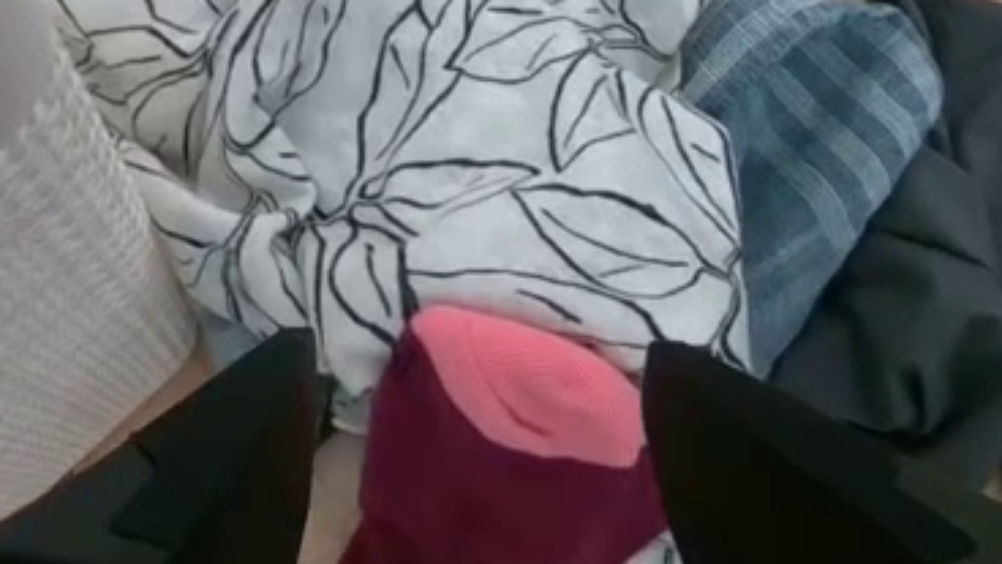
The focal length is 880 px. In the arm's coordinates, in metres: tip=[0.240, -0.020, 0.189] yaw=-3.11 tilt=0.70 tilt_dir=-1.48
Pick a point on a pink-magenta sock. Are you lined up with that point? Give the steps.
Pink-magenta sock: at (510, 445)
Going straight down, the gripper lands at: (470, 441)
Offset right in the image ≈ 0.009 m
Offset up in the image ≈ 0.000 m
Image right, in the arm's axes = (cos(yaw), sin(yaw)) = (cos(-3.11), sin(-3.11)) = (-1.000, -0.032)
Image up, in the arm's axes = (-sin(yaw), cos(yaw)) = (0.032, -1.000)
Move = offset right × image right + offset up × image up = 0.009 × (-1.000, -0.032) + 0.000 × (0.032, -1.000) = (-0.009, 0.000) m
Target = tip + move = (0.240, -0.020) + (-0.009, 0.000) = (0.231, -0.020) m
Length of the move = √((-0.009)² + 0.000²) = 0.009 m
Lined up (within 0.02 m)? 0.009 < 0.02, so yes
